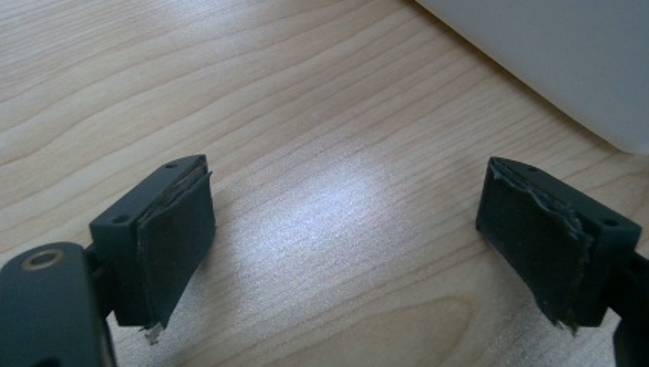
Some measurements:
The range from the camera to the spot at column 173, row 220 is eight centimetres.
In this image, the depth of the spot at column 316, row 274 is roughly twelve centimetres.
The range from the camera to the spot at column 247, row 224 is thirteen centimetres.
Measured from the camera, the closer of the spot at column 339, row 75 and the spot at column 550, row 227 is the spot at column 550, row 227.
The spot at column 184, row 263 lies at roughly eight centimetres from the camera.
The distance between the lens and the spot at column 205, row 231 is ten centimetres.
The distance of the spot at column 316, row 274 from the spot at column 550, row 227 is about seven centimetres.
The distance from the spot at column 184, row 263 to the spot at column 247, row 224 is four centimetres.
